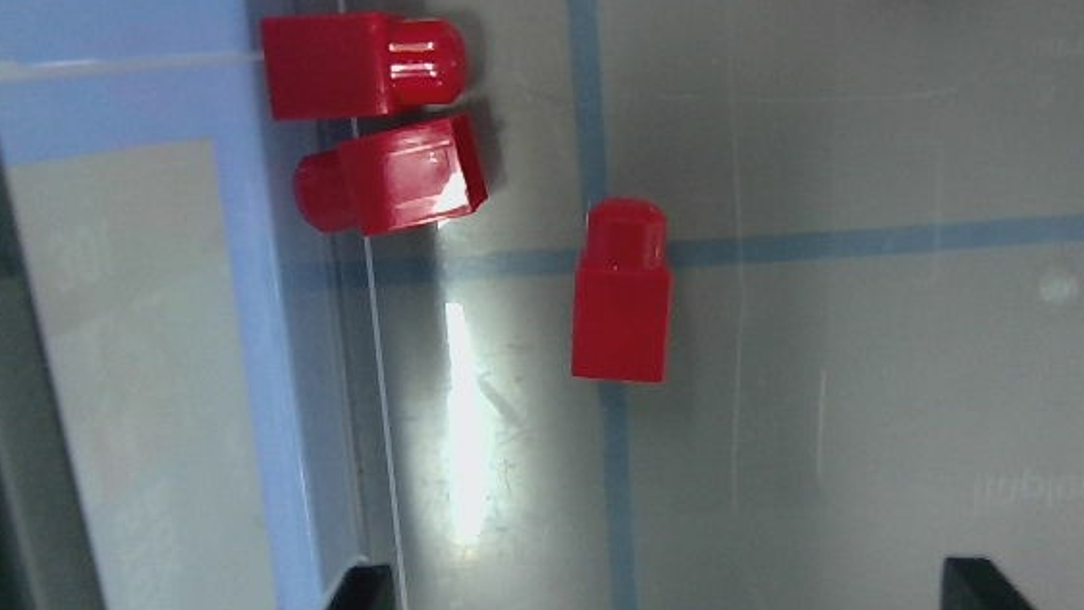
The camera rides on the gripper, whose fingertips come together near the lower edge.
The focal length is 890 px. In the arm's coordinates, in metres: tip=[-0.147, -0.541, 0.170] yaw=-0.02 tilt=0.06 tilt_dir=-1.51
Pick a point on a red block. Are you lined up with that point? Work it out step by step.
Red block: pixel (623, 286)
Going straight down, the gripper lands at: (632, 368)
Error right in the picture ≈ -0.002 m
Error up in the picture ≈ 0.027 m
Picture right, in the arm's axes = (cos(yaw), sin(yaw)) = (cos(-0.02), sin(-0.02)) = (1.000, -0.020)
Picture up, in the arm's axes = (-sin(yaw), cos(yaw)) = (0.020, 1.000)
Move = error right × picture right + error up × picture up = -0.002 × (1.000, -0.020) + 0.027 × (0.020, 1.000) = (-0.001, 0.027) m
Goal = tip + move = (-0.147, -0.541) + (-0.001, 0.027) = (-0.148, -0.514) m
Length of the move = √((-0.001)² + 0.027²) = 0.027 m
Lined up (within 0.02 m)? 0.027 ≥ 0.02, so no
